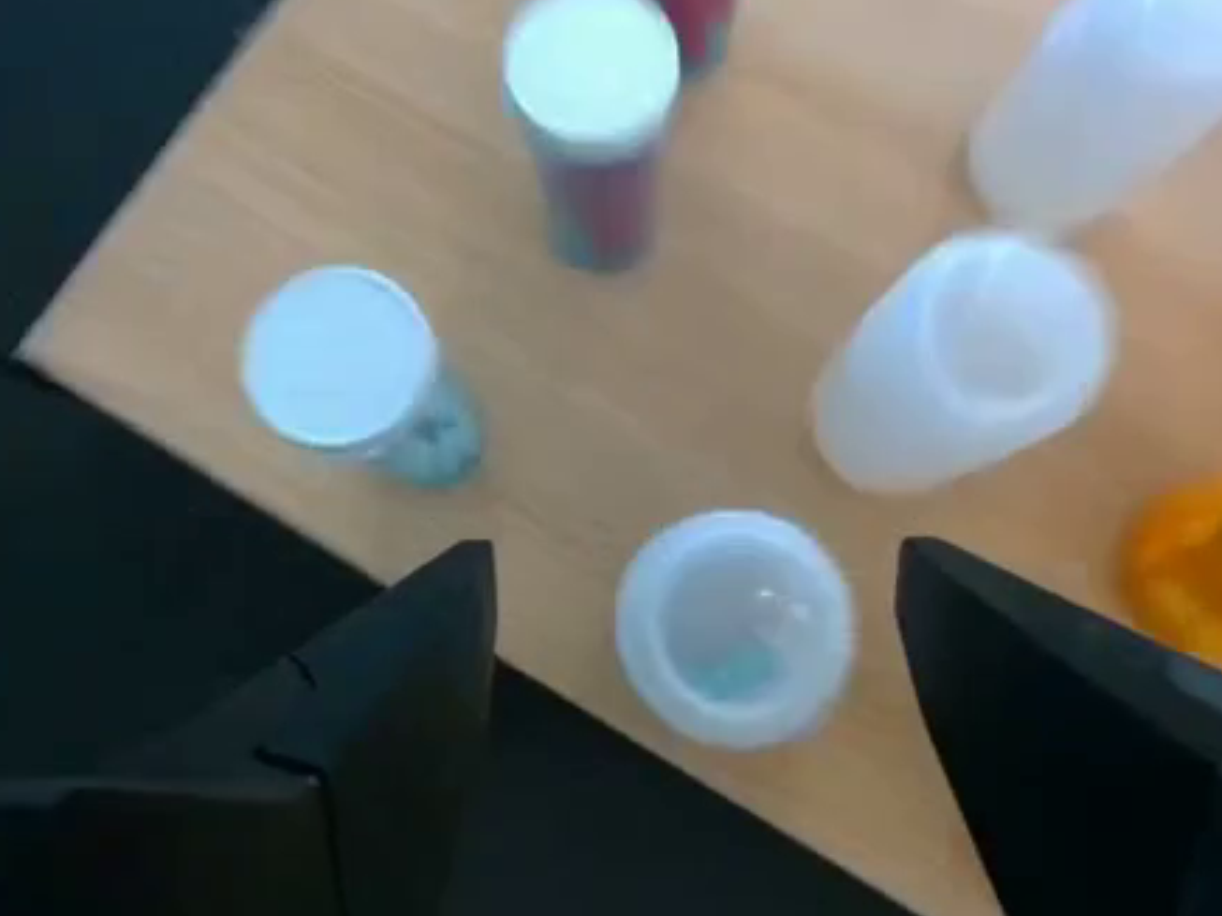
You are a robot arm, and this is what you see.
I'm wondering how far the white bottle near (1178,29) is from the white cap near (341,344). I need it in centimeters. 13.5cm
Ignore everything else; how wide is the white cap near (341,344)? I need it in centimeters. 2.6cm
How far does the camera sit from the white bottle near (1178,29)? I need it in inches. 5.5in
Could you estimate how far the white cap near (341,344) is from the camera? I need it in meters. 0.127m
